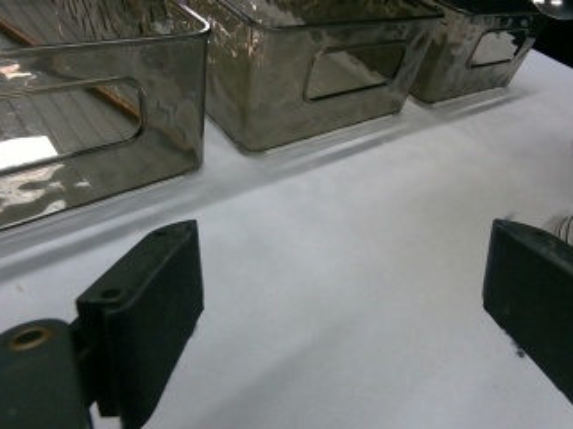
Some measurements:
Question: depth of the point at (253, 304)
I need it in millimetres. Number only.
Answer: 163

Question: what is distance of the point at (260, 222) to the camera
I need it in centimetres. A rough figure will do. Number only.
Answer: 20

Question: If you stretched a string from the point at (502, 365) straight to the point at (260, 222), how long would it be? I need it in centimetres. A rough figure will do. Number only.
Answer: 13

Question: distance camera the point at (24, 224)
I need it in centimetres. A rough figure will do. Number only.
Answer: 17

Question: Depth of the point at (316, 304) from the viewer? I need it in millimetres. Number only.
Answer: 168

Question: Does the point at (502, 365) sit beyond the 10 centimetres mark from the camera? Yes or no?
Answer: Yes

